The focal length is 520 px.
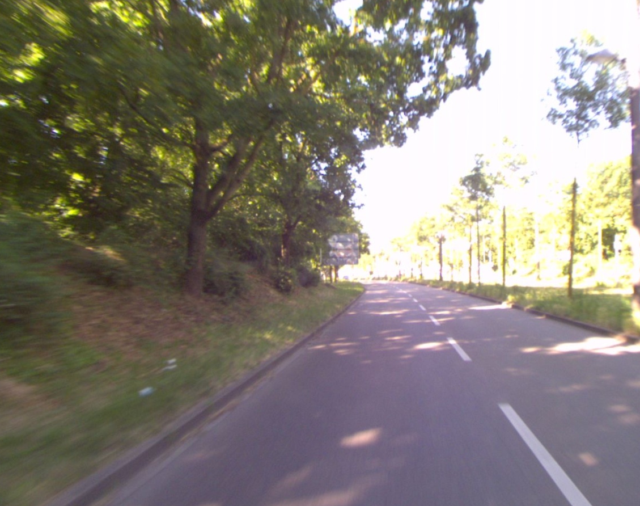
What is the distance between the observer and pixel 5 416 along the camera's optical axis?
17.3 feet

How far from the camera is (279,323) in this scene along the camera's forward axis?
45.4 feet

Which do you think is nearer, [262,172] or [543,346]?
[543,346]

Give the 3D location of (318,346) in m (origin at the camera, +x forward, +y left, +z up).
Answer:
(12.00, -0.09, -2.18)

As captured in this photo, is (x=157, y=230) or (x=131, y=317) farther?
(x=157, y=230)

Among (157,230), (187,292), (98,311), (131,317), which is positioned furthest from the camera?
(157,230)

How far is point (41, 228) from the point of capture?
10020 mm

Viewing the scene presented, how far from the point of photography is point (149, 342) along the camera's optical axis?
906 centimetres

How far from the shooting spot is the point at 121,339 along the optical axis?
8423mm

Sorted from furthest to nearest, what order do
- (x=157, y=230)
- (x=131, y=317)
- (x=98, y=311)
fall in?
(x=157, y=230), (x=131, y=317), (x=98, y=311)

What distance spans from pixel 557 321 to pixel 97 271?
11.2 meters

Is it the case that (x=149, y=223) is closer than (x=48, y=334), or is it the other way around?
(x=48, y=334)

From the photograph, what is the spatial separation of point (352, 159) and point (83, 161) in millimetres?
9397

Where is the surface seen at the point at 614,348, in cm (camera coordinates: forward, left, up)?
(927, -585, -187)

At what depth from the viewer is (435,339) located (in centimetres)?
1192

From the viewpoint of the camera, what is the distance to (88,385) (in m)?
6.47

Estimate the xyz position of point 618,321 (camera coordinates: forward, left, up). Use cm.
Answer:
(1145, -732, -165)

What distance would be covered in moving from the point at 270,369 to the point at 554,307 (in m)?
10.5

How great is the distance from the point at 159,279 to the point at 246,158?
4.27m

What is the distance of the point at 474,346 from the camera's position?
10513mm

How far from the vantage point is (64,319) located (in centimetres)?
804

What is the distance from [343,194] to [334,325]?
32.2 feet

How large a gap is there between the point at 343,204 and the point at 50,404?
18.5 meters
